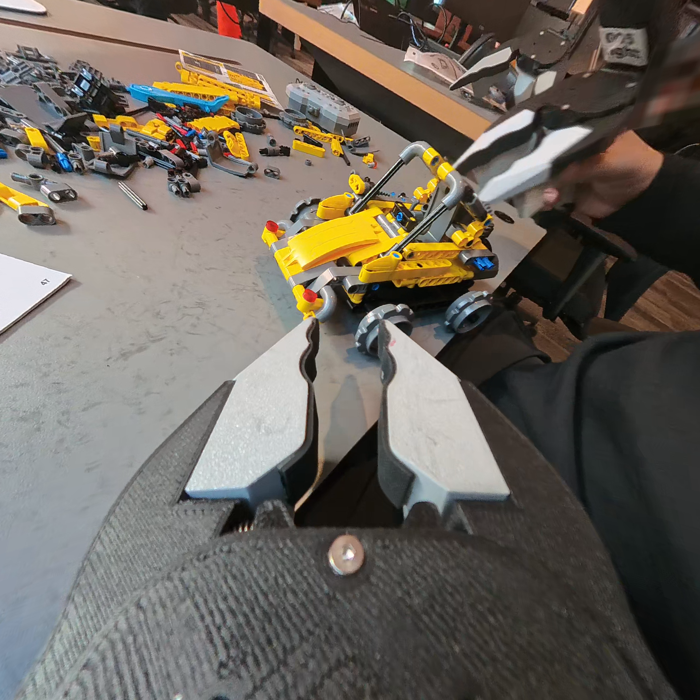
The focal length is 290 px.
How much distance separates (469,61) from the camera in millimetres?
633

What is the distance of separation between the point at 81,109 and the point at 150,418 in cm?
29.9

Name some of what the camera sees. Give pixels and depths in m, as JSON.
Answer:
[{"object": "blue beam", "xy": [178, 96], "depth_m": 0.323}, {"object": "white booklet", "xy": [22, 284], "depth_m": 0.146}, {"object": "grey table", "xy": [151, 341], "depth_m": 0.151}]

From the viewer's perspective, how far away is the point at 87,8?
444 mm

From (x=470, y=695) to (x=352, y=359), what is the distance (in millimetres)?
153

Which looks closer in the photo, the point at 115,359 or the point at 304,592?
the point at 304,592

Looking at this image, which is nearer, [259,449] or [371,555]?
[371,555]

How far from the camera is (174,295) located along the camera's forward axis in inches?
6.78

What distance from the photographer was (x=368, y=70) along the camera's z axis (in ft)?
1.77

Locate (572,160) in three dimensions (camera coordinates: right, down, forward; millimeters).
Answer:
(183, -156, 241)

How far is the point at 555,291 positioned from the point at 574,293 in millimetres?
55

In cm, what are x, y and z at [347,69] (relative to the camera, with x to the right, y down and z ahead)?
(-0.5, -55.3, 57.9)

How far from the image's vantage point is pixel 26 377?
0.12 metres

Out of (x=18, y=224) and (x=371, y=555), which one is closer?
(x=371, y=555)

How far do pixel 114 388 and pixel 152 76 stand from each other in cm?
44.9

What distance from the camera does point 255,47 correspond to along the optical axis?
2.073 ft

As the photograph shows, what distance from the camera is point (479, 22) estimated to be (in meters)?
0.98

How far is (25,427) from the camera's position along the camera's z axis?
11.3 centimetres
